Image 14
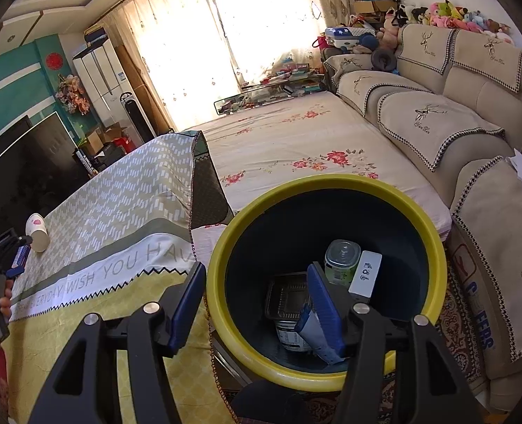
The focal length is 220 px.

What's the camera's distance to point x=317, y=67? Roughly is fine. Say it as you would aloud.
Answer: two hundred thirteen centimetres
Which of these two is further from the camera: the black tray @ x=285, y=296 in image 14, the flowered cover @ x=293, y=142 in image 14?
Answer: the flowered cover
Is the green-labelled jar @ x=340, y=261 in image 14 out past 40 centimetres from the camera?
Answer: no
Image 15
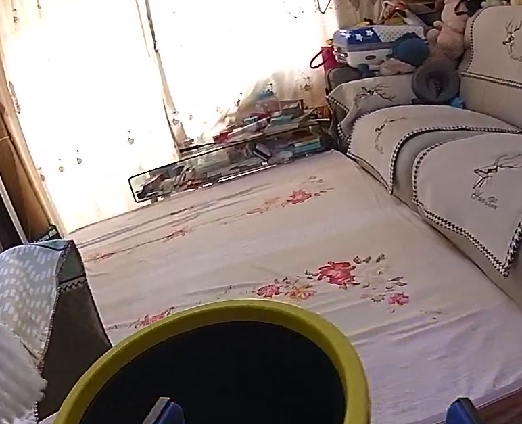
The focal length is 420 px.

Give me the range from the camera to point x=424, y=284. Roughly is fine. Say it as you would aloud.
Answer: one hundred seven centimetres
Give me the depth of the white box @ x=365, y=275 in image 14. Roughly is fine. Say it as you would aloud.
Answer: twenty-five centimetres
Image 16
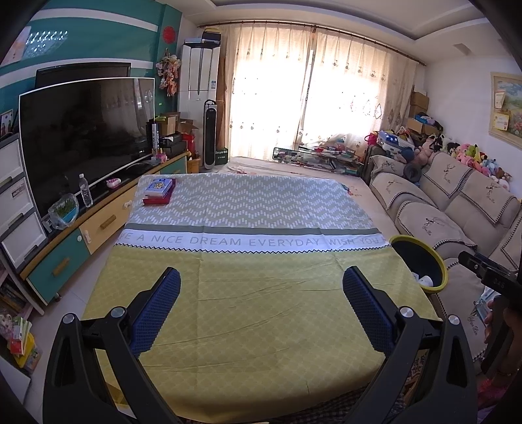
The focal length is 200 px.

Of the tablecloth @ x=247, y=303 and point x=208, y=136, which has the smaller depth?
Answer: the tablecloth @ x=247, y=303
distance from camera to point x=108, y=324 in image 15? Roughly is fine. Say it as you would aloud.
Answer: one hundred thirty-three centimetres
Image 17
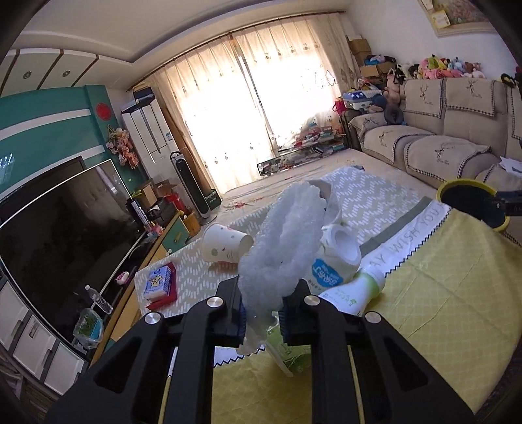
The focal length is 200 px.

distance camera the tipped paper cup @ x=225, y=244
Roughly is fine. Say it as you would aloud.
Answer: thirty-five centimetres
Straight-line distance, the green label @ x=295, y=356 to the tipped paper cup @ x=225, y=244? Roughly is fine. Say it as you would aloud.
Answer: twenty-four centimetres
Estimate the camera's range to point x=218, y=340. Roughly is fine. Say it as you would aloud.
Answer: six centimetres
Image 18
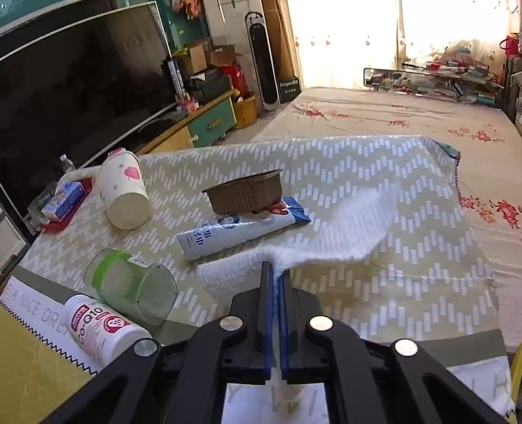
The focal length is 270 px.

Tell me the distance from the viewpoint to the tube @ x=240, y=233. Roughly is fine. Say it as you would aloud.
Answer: twenty-four centimetres
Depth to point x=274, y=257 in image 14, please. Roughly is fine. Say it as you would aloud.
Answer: twenty-nine centimetres
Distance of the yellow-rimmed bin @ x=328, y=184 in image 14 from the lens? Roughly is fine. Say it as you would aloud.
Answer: twenty-six centimetres
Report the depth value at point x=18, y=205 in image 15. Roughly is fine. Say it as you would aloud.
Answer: two hundred fifty-six centimetres
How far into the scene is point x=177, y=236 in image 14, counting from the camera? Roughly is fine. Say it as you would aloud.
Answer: twenty-two centimetres
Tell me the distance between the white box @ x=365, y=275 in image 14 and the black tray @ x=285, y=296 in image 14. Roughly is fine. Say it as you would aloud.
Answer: eleven centimetres
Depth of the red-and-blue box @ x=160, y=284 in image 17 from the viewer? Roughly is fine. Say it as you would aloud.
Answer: thirty-five centimetres
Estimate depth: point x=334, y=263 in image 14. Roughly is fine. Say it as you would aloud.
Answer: twenty-eight centimetres
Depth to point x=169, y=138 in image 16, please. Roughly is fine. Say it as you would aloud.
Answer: one hundred ninety centimetres
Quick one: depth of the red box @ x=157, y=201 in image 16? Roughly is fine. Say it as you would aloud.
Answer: forty-six centimetres
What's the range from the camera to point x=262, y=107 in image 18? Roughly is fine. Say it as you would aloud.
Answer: two hundred thirty-seven centimetres
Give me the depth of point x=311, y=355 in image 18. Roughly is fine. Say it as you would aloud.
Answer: seven centimetres
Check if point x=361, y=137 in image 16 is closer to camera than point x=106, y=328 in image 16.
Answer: no
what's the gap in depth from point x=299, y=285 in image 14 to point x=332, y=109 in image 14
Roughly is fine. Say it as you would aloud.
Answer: one hundred thirty-one centimetres
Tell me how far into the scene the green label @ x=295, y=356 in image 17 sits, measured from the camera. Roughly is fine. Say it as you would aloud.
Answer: fourteen centimetres
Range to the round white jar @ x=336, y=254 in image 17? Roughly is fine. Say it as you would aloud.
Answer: twenty centimetres
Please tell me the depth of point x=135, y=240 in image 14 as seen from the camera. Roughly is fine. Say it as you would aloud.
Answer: twenty-one centimetres
